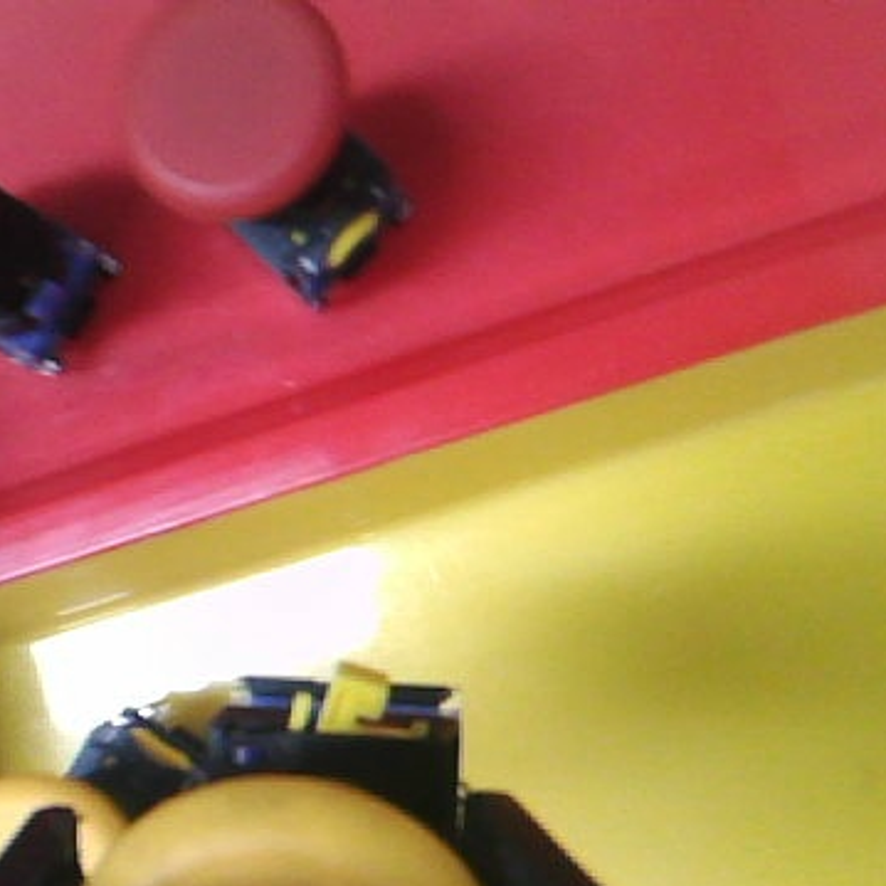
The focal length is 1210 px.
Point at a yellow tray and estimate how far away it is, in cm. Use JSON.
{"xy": [734, 603], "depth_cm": 25.0}
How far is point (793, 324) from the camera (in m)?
0.217
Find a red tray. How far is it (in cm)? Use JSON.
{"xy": [657, 186], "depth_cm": 25.4}
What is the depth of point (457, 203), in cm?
26.3
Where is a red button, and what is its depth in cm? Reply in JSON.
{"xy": [235, 97], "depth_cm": 19.3}
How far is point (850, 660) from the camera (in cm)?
24.5
